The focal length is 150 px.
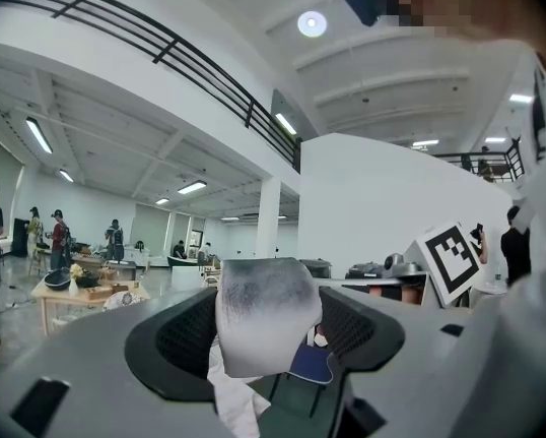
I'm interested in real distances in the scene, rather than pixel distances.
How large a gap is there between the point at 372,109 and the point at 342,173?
3656mm

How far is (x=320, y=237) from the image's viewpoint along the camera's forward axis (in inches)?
110.22

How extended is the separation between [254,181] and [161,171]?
2096 millimetres

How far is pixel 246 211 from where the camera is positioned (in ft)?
19.28

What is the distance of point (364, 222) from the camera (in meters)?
2.43

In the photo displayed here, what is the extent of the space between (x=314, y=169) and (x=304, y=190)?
50.6 centimetres

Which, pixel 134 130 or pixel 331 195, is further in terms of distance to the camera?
pixel 331 195

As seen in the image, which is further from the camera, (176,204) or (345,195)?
(176,204)

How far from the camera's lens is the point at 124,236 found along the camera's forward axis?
4.08 meters

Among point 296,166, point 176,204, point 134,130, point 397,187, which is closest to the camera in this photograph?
point 134,130

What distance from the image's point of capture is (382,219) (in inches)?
89.98

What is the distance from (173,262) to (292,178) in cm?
538.5

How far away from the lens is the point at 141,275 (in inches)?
155.44

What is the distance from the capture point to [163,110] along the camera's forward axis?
40.68 inches

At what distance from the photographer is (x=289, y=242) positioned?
18.886 ft

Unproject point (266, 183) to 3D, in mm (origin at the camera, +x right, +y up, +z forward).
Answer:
(-107, 589, 2487)

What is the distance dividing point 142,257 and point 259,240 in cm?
526.8

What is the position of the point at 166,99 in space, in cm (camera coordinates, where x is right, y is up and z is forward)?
(-98.2, 112.3, 102.0)

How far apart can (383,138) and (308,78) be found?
396.5 centimetres

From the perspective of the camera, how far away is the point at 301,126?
4382 mm

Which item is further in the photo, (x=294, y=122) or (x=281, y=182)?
(x=294, y=122)

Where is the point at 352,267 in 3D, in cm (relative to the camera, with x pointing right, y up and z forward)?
(98.3, -60.2, 173.8)

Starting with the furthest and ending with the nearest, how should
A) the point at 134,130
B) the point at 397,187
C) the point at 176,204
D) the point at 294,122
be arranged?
the point at 176,204
the point at 294,122
the point at 397,187
the point at 134,130
